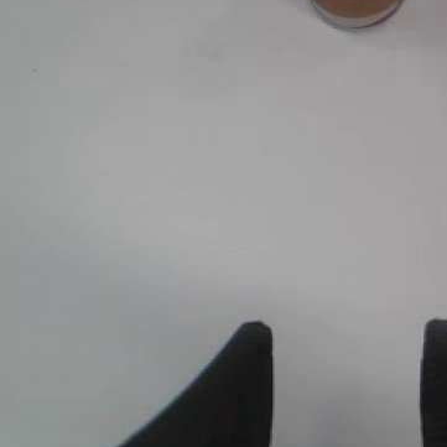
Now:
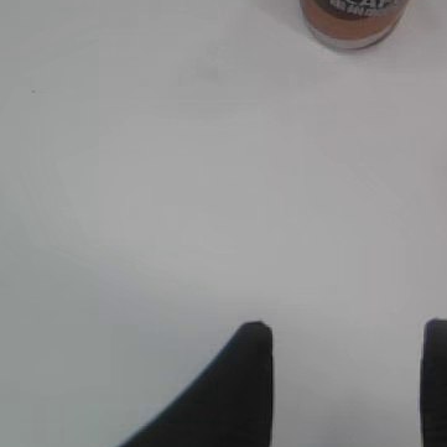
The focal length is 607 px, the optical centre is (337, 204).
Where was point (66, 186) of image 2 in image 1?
[68, 166]
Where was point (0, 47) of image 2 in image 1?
[0, 25]
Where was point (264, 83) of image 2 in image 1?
[268, 62]
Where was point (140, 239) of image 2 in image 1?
[143, 220]
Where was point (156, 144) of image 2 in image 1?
[159, 124]
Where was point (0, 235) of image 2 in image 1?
[3, 216]
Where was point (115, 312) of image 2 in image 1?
[119, 293]
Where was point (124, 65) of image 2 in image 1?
[126, 43]
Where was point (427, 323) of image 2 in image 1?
on the gripper
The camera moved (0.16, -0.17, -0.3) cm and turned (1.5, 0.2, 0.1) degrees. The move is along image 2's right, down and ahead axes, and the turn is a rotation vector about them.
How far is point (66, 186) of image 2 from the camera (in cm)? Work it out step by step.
Match in image 1: (68, 166)
Lens distortion: small
With the camera's turn undone = (68, 166) rotated by (-1.5, -0.2, -0.1) degrees = (66, 182)
Shift in y = 182 - 186 = -4 px, too small to triangulate
Estimated depth ≈ 31.0 cm
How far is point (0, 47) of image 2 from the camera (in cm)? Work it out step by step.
Match in image 1: (0, 25)
Lens distortion: too large to triangulate
Estimated depth ≈ 31.7 cm
